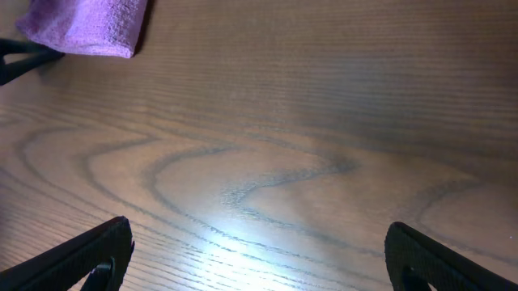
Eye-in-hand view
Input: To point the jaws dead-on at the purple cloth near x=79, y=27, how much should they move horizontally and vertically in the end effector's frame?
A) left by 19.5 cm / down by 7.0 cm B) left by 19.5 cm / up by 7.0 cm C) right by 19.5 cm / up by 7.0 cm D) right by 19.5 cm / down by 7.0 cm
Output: B
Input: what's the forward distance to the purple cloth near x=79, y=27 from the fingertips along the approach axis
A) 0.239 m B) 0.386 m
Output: A
